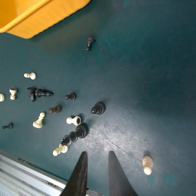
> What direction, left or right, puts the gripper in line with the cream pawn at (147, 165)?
Right
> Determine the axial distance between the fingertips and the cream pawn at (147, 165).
1.7 in
